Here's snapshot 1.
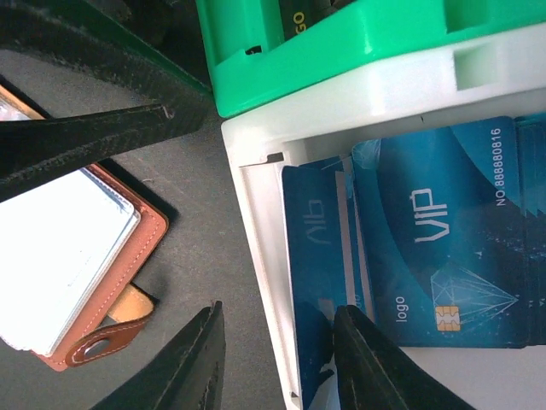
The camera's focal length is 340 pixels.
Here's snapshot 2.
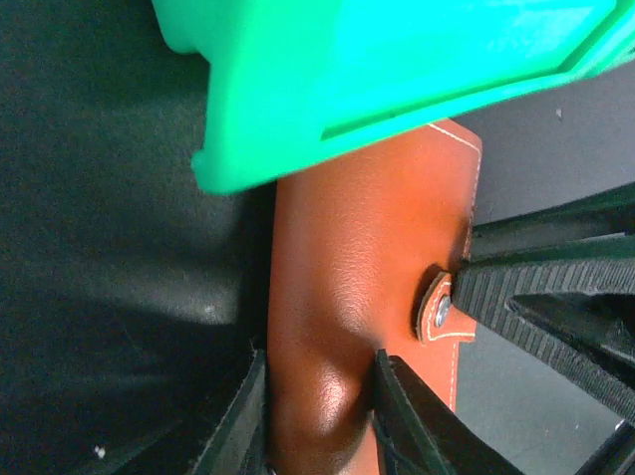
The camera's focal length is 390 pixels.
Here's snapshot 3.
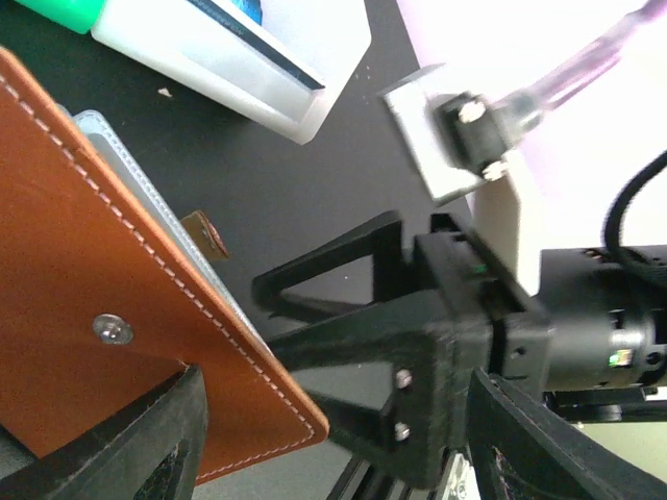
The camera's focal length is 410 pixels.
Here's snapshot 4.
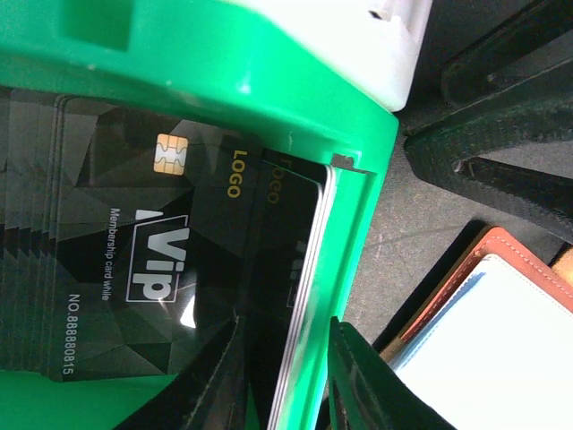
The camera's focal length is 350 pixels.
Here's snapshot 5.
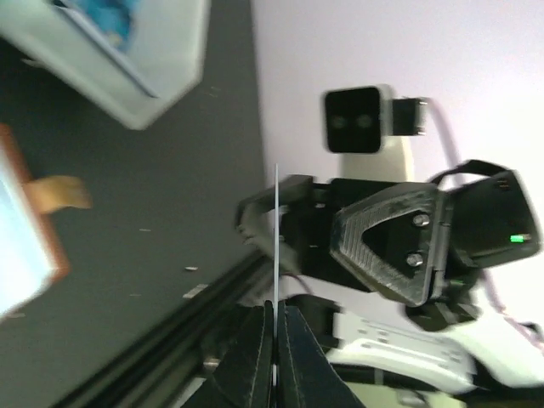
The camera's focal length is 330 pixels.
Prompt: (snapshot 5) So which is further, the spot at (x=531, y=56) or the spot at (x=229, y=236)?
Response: The spot at (x=531, y=56).

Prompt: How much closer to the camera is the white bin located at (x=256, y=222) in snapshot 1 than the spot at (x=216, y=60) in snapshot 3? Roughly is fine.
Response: 0.06 meters.

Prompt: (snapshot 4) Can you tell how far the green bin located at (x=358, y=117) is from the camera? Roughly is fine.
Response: About 0.07 meters.

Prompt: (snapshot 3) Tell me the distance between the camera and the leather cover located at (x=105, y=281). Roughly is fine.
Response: About 0.08 meters.

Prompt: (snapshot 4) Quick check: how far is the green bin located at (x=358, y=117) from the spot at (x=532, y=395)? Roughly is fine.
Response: About 0.16 meters.

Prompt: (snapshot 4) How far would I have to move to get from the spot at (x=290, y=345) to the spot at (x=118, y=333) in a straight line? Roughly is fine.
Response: About 0.06 meters.

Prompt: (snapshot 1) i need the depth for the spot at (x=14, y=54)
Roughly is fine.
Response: About 0.15 meters.

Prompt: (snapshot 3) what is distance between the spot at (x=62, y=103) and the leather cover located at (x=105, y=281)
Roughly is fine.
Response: About 0.11 meters.

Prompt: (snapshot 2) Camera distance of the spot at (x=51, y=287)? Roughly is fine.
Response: About 0.07 meters.

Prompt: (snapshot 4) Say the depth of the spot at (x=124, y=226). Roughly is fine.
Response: About 0.10 meters.

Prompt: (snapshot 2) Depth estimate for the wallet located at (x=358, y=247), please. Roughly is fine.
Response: About 0.09 meters.

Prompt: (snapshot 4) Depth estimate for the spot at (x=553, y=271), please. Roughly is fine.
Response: About 0.15 meters.

